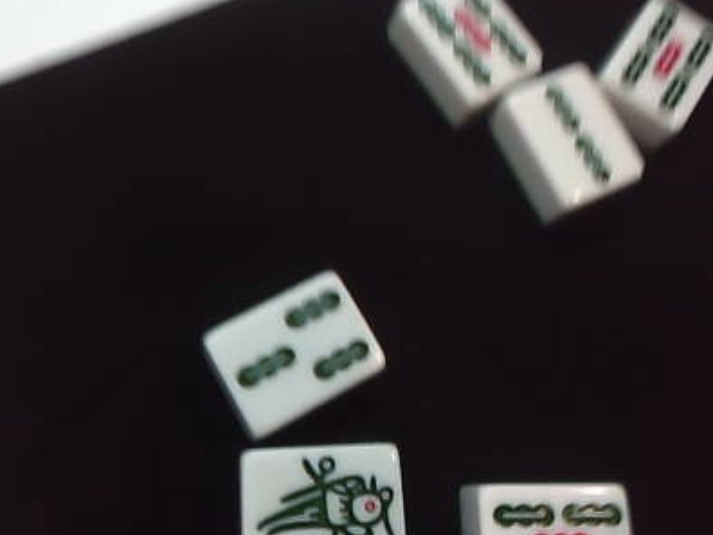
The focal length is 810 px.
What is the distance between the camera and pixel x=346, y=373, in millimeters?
228 mm
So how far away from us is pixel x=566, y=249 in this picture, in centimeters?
27.8 cm
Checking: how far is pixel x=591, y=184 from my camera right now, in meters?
0.263 m
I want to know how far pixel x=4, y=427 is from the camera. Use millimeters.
227 mm
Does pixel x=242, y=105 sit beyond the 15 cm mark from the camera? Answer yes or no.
yes
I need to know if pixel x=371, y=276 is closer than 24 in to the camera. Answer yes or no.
yes
